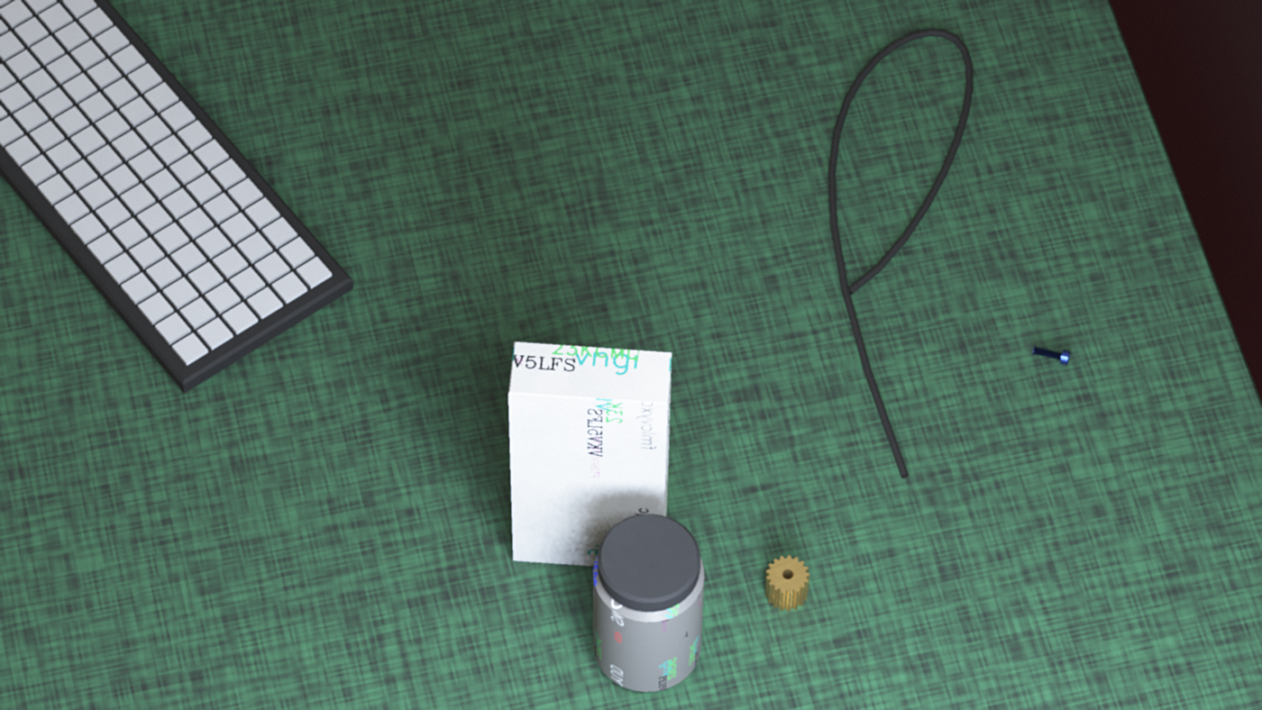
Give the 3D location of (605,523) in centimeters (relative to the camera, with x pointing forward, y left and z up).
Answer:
(270.7, 1.5, -10.2)

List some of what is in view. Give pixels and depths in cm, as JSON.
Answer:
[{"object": "gear", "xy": [787, 583], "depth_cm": 272.1}, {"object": "bolt", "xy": [1053, 354], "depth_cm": 283.0}]

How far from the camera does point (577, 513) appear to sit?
2.699 m

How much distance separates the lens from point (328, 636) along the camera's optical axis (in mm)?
2725

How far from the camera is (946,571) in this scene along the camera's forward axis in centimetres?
275.2

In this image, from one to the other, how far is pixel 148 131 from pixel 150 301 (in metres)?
0.131

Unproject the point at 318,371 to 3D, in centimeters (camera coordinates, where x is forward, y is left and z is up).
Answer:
(282.6, 19.6, -1.0)

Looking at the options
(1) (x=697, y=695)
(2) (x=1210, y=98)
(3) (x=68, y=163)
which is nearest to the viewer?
(1) (x=697, y=695)

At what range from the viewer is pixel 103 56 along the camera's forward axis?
2935 mm

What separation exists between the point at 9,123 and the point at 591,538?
19.43 inches

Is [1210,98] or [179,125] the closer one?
[179,125]

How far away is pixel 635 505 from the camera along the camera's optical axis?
2.687m

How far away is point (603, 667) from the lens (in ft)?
8.861

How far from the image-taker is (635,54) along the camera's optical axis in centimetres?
296.1

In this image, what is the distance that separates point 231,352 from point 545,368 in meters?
0.297

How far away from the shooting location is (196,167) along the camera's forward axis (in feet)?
9.477

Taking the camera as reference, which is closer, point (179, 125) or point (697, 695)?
point (697, 695)

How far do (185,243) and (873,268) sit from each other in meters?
0.438
